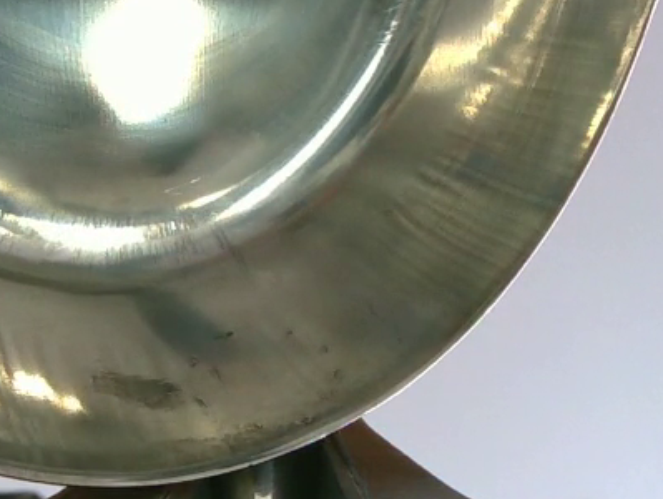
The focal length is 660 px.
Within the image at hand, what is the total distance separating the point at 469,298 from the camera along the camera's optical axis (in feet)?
0.366

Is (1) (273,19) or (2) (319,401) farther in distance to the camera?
(1) (273,19)

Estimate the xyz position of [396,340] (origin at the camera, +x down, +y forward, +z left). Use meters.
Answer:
(0.015, 0.106, -0.010)

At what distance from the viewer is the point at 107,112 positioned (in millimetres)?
109

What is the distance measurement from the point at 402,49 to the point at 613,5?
0.035m

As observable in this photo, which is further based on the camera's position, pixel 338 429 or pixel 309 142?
pixel 309 142

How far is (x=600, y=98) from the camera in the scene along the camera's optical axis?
11.8cm

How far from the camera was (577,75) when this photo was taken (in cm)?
11.9

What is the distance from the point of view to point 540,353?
580 mm

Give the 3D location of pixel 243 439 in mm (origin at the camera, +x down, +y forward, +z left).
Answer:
(26, 87, 12)

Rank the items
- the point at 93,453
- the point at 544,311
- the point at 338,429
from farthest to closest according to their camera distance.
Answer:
the point at 544,311 → the point at 338,429 → the point at 93,453

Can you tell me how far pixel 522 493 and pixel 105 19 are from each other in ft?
1.969

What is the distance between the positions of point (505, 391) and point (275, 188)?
20.79 inches

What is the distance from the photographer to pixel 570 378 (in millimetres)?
568

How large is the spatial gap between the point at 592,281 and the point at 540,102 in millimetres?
463

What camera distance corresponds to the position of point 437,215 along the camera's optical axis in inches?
4.72

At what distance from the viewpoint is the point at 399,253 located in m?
0.117

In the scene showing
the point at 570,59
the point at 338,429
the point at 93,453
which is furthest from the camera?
the point at 570,59

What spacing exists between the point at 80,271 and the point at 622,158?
50.1 centimetres

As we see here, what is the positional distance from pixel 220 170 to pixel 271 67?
0.021 m

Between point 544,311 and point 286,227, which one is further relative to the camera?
point 544,311

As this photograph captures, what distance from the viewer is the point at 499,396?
0.605 m

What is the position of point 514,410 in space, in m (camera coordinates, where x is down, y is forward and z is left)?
(0.146, 0.599, -0.165)
